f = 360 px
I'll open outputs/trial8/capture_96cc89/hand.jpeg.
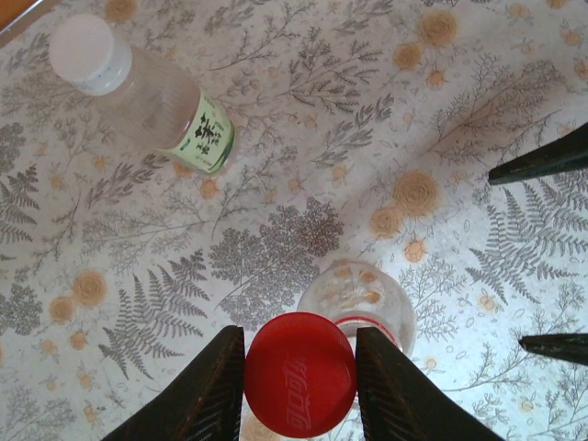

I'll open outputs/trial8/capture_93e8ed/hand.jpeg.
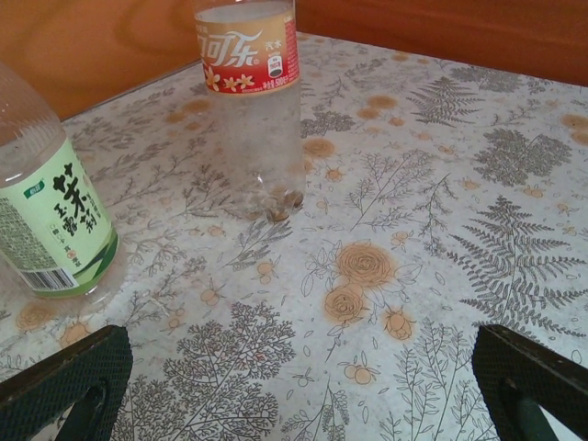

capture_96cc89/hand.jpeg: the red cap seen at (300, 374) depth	0.085 meters
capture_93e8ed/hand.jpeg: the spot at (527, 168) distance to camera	0.368 meters
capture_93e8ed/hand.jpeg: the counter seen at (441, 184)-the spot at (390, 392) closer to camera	the spot at (390, 392)
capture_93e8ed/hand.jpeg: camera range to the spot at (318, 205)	0.334 meters
